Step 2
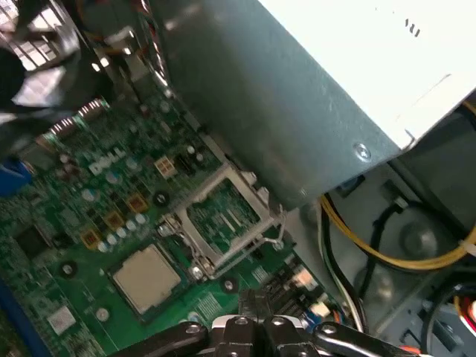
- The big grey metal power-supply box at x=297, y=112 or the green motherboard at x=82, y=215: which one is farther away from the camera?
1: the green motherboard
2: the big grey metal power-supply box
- 1
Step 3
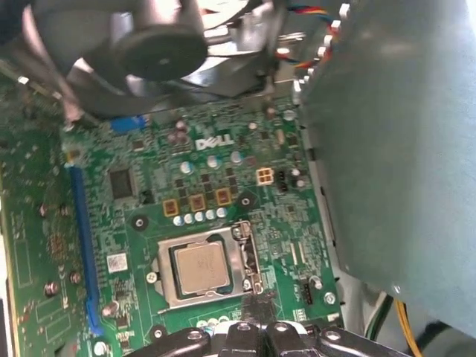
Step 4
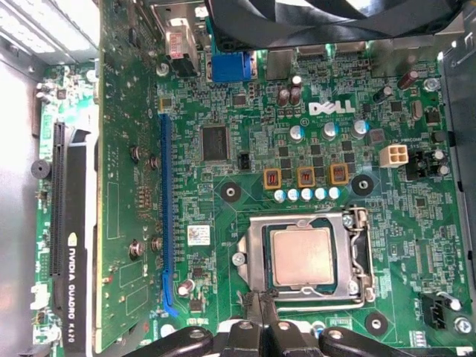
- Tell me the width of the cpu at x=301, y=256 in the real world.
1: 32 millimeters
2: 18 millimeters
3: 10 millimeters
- 1
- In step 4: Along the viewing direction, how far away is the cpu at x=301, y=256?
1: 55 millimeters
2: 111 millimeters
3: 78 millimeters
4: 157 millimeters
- 4
